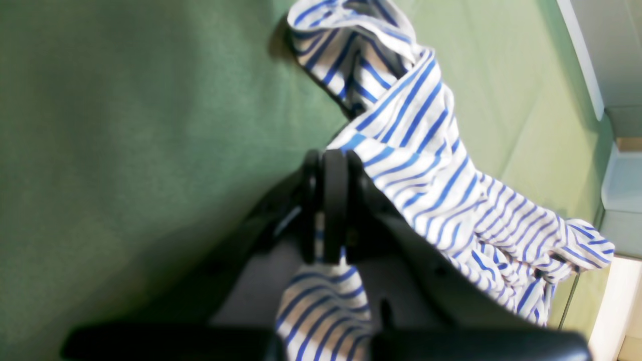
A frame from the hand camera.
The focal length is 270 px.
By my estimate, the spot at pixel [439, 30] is 287mm from the camera.
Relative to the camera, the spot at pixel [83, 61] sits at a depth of 147mm.
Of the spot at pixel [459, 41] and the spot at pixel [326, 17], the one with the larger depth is the spot at pixel [459, 41].
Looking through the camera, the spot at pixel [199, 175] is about 179mm away.
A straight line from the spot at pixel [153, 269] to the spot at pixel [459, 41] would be 361mm long.
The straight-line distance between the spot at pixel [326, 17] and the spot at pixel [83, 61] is 156mm.
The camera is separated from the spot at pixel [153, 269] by 169mm.
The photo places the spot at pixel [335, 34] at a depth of 206mm.
